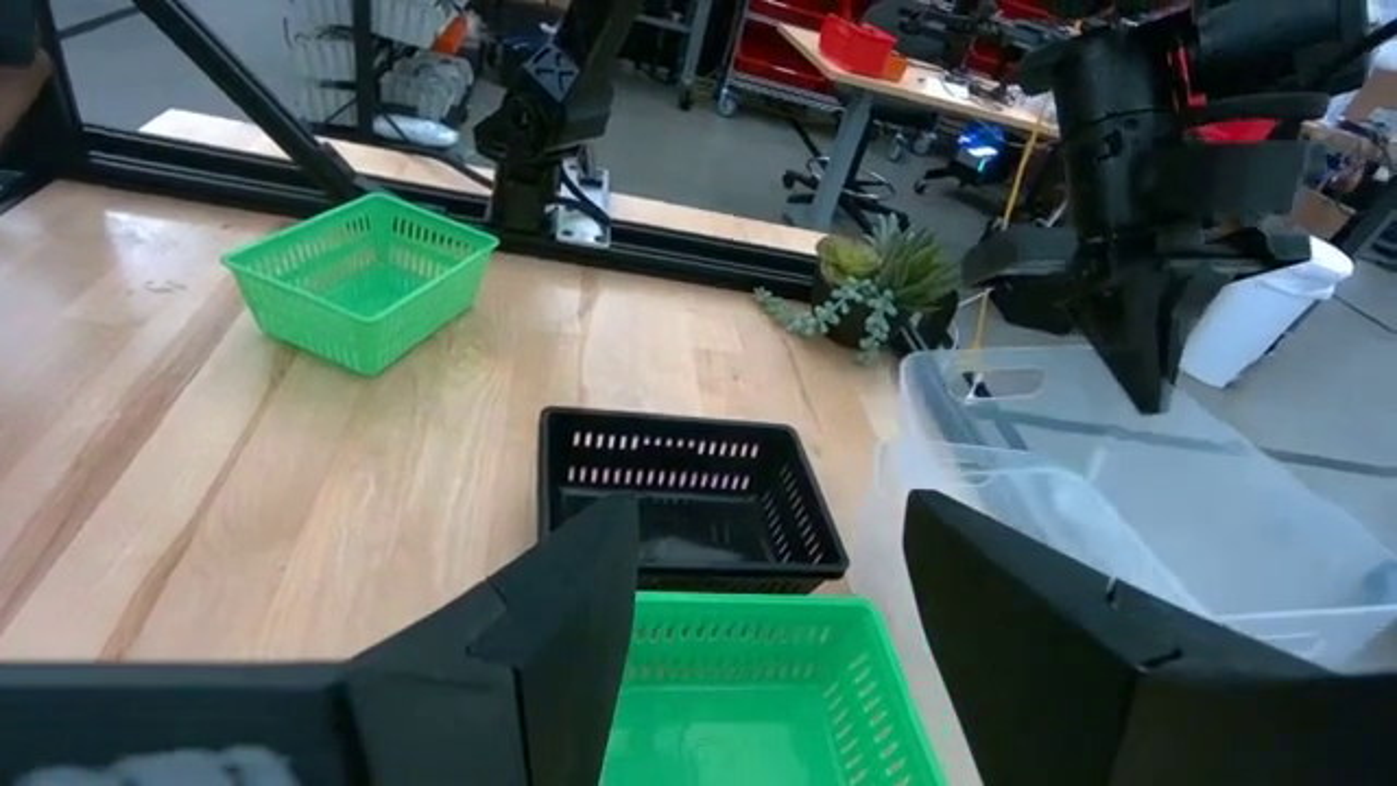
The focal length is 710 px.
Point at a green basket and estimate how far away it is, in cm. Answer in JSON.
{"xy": [356, 282], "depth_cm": 54.1}
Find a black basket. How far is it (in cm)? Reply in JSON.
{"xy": [738, 536], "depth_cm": 42.9}
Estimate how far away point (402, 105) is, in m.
2.780
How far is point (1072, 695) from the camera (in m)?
0.066
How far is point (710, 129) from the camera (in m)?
4.005
